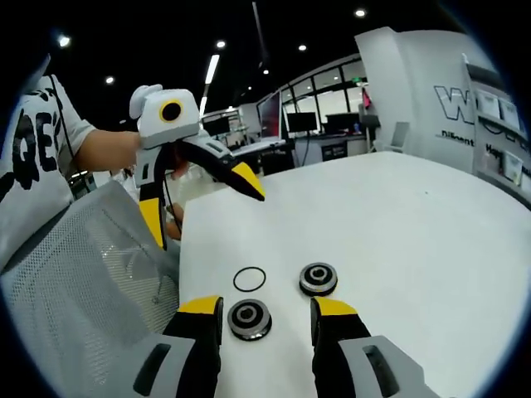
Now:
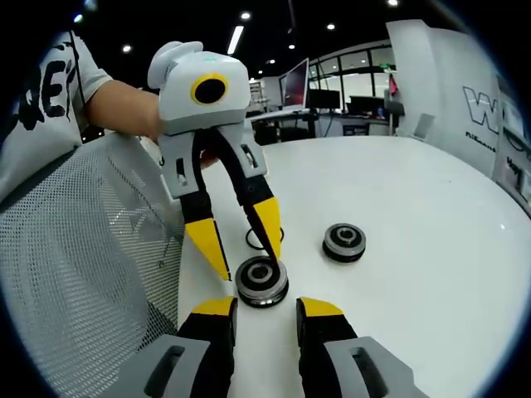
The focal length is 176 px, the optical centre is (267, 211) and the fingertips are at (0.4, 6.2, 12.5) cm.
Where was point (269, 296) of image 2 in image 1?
[256, 331]
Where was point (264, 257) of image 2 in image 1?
[249, 300]
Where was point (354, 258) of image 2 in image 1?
[328, 292]
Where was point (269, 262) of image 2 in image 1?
[253, 304]
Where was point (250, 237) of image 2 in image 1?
[237, 281]
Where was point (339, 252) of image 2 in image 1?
[314, 290]
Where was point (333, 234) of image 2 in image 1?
[306, 274]
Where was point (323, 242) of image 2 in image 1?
[299, 282]
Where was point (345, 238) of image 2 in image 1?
[317, 277]
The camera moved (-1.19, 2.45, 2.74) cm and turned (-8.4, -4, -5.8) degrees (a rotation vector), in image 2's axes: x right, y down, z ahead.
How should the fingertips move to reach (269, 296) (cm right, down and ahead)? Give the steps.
Match in image 1: (256, 331)
Lens distortion: too large to triangulate
Depth by eye ≈ 11.9 cm
Right of the camera ≈ 0.2 cm
Down from the camera ≈ 6.3 cm
Offset = (right, down, depth) − fingertips = (0.2, 6.3, 11.9) − (0.4, 6.2, 12.5) = (-0.2, 0.1, -0.6) cm
Between the fingers? yes
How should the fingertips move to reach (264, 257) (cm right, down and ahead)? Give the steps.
Match in image 1: (249, 300)
Lens distortion: too large to triangulate
Depth by eye ≈ 14.8 cm
Right of the camera = (x − centre x) × depth ÷ focal length = (264 − 267) × 14.8 ÷ 176 = -0.3 cm
Down from the camera = (y − centre y) × depth ÷ focal length = (257 − 211) × 14.8 ÷ 176 = 3.9 cm
Offset = (right, down, depth) − fingertips = (-0.3, 3.9, 14.8) − (0.4, 6.2, 12.5) = (-0.7, -2.3, 2.3) cm
Between the fingers? no
